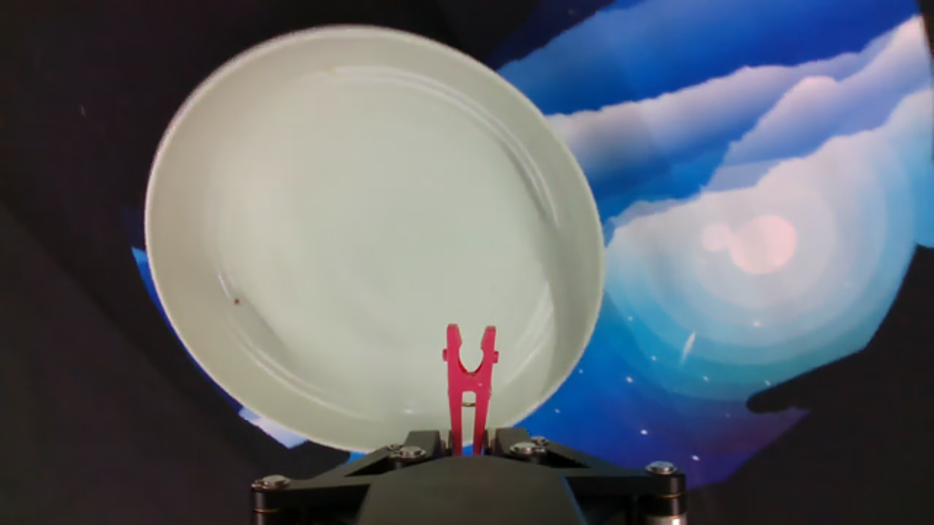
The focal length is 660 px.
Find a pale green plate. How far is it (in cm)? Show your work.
Location: (292, 174)
Edges: (153, 273), (591, 195)
Apparent span = sqrt((591 - 153)^2 + (273 - 195)^2) = 445 px
Real span: about 19.6 cm
Distance from the camera = focal length * real span / apparent span = 660 * 19.6 / 445 = 29.1 cm
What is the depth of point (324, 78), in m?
0.27
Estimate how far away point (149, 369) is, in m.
0.36
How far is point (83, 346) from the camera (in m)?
0.35
